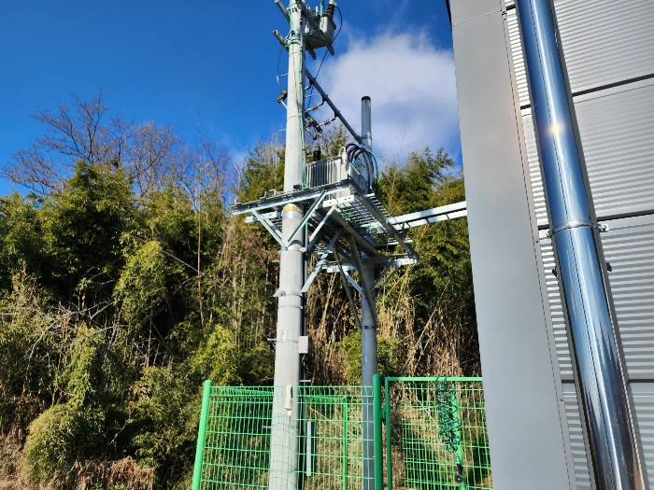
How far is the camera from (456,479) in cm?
349

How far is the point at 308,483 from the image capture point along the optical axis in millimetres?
4418

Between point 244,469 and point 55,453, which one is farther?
point 55,453

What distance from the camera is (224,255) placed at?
317 inches

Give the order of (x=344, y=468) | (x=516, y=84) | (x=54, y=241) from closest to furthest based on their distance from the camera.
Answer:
1. (x=516, y=84)
2. (x=344, y=468)
3. (x=54, y=241)

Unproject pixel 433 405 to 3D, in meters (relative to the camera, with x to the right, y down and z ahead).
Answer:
(0.97, 1.46, 3.94)

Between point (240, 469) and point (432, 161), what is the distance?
716 cm

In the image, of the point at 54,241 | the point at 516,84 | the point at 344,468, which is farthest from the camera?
the point at 54,241

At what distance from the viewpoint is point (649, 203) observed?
1318mm

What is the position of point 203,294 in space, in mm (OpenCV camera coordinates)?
(-2306, 922, 8078)

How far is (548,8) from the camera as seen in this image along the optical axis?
53.9 inches

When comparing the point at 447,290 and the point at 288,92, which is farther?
the point at 447,290

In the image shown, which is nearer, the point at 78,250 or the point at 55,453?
the point at 55,453

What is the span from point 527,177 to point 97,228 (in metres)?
7.57

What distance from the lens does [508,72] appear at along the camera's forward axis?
1.56 meters

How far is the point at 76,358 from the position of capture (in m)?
5.97

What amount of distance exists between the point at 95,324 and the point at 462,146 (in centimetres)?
719

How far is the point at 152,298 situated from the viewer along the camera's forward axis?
7.31 metres

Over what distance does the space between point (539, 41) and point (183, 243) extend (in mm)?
7821

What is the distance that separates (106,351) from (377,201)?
4.61 metres

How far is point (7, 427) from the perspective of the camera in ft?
20.7

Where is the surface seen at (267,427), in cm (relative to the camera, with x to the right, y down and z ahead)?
(-52, 161, 383)

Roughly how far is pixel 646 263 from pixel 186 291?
776cm
